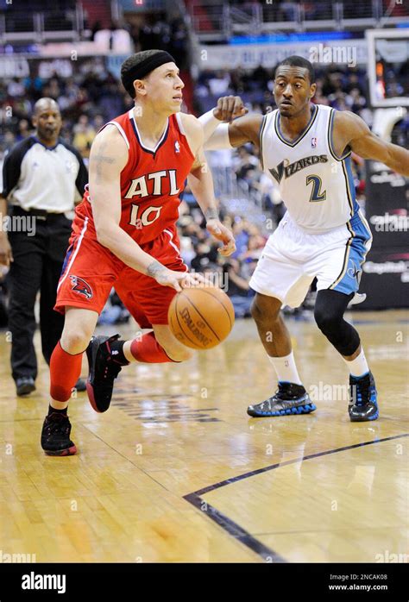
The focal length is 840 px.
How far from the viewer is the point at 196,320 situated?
13.4 ft

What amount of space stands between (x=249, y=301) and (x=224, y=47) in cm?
1105

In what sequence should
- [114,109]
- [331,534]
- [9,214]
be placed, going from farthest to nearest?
[114,109], [9,214], [331,534]

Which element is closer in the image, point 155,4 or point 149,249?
point 149,249

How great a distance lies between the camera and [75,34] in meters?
22.7

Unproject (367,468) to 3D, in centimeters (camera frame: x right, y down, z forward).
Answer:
(78, 80, 403)

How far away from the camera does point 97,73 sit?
2208cm

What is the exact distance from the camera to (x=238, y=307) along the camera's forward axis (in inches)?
559

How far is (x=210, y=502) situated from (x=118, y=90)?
19.1m

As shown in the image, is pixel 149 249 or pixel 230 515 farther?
pixel 149 249

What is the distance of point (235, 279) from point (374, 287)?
239 centimetres

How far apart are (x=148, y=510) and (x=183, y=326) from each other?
1002 mm

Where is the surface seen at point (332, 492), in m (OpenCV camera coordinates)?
(0.55, 0.83, 3.64)

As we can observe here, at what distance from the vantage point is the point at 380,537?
9.79 ft

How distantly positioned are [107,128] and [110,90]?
17734 millimetres

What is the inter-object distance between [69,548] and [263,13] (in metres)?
22.1

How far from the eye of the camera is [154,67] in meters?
4.50

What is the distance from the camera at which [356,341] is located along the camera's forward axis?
5.24 meters

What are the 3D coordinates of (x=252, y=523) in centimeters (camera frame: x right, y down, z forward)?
(18, 85, 321)

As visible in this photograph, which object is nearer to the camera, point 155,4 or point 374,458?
point 374,458

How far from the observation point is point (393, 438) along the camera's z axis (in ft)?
15.4

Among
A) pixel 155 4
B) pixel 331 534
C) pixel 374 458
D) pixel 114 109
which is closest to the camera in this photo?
pixel 331 534

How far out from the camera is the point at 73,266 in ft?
15.0
